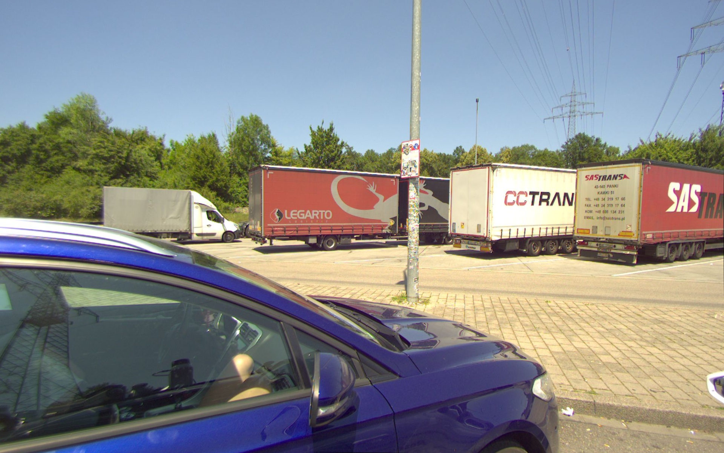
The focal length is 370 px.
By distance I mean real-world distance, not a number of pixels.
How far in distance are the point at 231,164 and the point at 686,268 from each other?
43.4m

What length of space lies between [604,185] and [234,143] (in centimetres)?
4010

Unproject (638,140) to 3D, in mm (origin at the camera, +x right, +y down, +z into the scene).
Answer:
(29724, -9261, 40333)

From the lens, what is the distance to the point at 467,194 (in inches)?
661

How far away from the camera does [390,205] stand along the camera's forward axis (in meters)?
20.9

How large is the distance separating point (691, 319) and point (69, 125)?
51024mm

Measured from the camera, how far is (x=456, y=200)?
57.0 feet

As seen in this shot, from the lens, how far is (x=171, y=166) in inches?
1612

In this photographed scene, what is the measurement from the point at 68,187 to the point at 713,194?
1869 inches

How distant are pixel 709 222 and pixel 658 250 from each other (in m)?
4.98

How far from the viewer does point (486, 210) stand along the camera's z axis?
15906mm

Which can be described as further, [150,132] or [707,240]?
[150,132]

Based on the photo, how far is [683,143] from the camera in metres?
36.7

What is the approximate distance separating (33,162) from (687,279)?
51684mm

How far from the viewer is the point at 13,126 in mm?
39788

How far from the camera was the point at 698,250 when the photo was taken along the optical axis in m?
19.4

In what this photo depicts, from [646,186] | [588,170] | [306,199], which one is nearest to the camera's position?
[646,186]

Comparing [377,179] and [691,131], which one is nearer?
[377,179]

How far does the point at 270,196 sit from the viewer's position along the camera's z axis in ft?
57.4

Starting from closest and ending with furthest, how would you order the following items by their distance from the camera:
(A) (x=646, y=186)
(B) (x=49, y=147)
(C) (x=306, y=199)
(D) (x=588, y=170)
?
1. (A) (x=646, y=186)
2. (D) (x=588, y=170)
3. (C) (x=306, y=199)
4. (B) (x=49, y=147)

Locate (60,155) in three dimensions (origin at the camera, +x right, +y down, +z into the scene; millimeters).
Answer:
(-32842, -7684, 40132)

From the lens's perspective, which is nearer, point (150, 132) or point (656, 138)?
point (656, 138)

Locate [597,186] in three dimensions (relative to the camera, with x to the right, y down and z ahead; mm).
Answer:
(9694, -1719, 15449)
